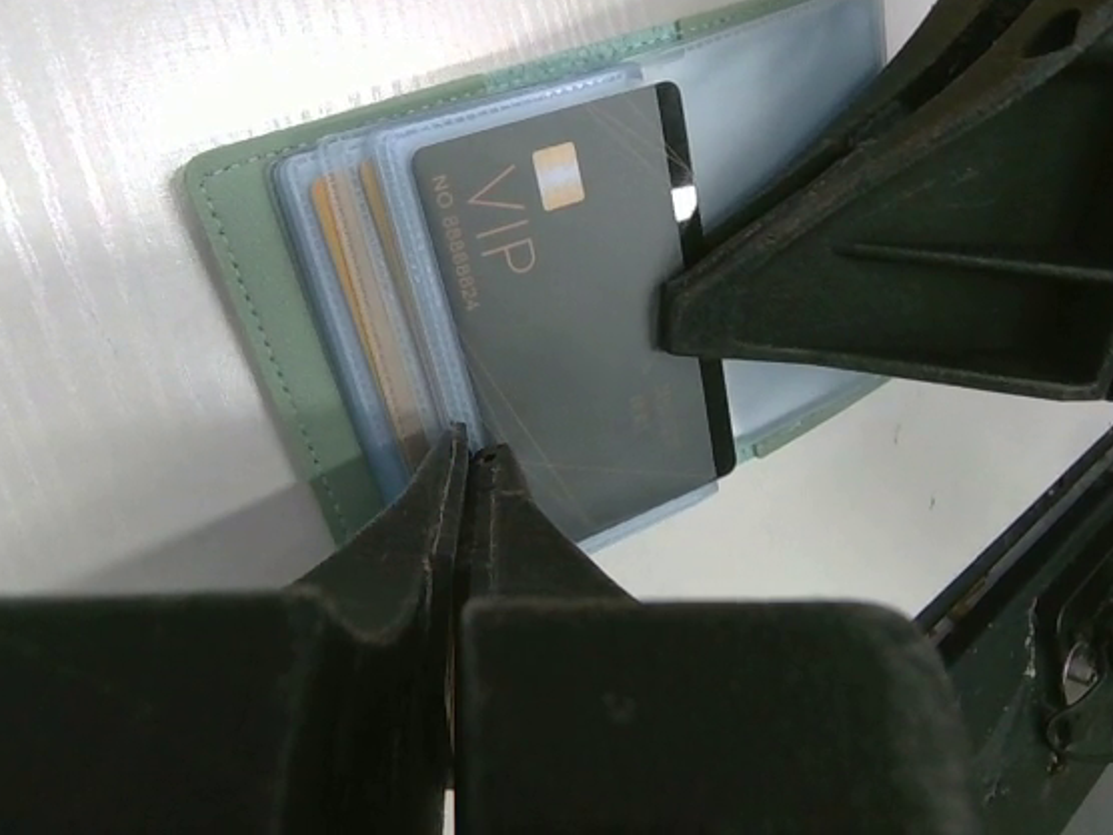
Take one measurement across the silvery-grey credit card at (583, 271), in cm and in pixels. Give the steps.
True size: about 8.5 cm
Edges: (541, 114), (649, 510)
Size in the image = sqrt((649 - 541)^2 + (510 - 114)^2) = 410 px
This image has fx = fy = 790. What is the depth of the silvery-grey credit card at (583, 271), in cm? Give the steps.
Distance = focal length * true size / size in the image = 790 * 8.5 / 410 = 16.4 cm
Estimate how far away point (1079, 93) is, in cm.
13.2
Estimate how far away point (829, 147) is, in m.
0.158
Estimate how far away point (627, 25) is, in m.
0.185
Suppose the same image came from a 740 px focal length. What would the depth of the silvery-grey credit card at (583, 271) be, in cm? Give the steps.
Distance = focal length * true size / size in the image = 740 * 8.5 / 410 = 15.3 cm
